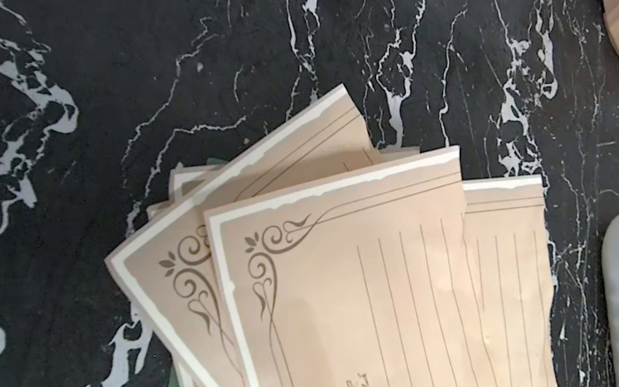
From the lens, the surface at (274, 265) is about 20.1 cm away.
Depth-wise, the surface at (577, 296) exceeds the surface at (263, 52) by 7.4 cm.
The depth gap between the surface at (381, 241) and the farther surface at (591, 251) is 11.0 cm.
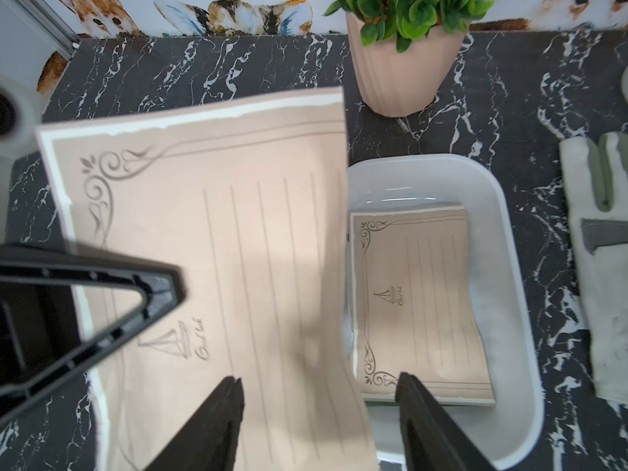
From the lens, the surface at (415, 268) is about 28.2 cm away.
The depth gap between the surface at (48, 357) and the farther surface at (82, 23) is 44.5 cm.
